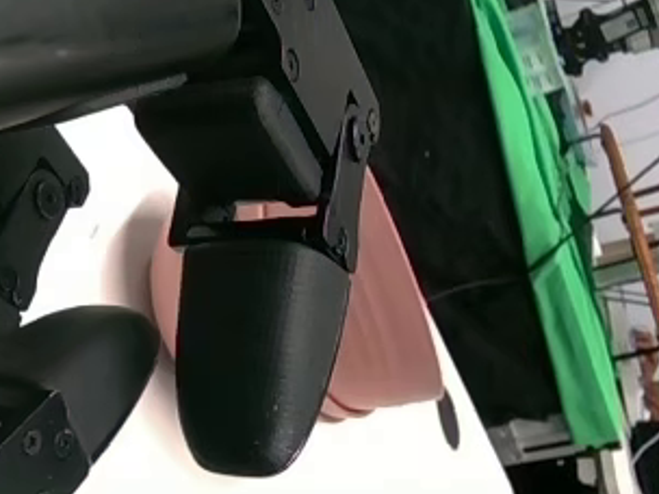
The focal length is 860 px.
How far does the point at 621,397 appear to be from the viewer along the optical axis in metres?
1.340

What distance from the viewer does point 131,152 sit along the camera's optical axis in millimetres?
373

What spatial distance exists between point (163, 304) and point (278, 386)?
206mm

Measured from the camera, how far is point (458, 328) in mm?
1164

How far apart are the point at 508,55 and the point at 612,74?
1378 mm

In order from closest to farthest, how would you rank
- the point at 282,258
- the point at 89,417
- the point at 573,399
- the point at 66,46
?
1. the point at 66,46
2. the point at 89,417
3. the point at 282,258
4. the point at 573,399

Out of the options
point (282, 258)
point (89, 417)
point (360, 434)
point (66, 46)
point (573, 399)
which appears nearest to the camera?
point (66, 46)

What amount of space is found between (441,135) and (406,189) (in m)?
0.079

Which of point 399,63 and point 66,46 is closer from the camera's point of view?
point 66,46

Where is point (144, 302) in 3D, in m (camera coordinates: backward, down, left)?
(-0.346, 0.023, 0.076)

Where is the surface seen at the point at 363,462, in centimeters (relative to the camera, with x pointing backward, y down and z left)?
(-52.9, 13.3, -2.0)

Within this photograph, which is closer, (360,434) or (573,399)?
(360,434)

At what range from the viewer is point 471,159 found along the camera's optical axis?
1.044 m

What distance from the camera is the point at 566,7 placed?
5.012 ft

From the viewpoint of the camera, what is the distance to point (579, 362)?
3.873ft

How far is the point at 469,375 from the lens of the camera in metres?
1.207

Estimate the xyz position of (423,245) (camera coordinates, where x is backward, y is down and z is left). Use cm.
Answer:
(-110.0, -0.1, -11.7)

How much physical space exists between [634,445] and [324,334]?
1.765 meters

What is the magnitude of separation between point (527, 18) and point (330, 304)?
106.2 cm

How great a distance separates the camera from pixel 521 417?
123.8cm

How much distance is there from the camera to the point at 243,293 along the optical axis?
0.458 ft

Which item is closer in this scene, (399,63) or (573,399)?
(399,63)
